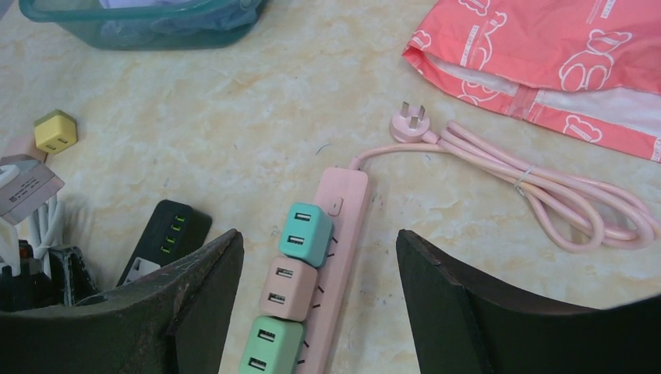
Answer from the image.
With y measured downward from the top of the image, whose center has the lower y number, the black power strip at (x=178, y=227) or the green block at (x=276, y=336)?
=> the black power strip
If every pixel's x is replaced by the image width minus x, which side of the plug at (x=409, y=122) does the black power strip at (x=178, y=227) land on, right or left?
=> right
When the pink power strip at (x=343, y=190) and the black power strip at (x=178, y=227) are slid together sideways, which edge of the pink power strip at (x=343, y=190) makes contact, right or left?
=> left
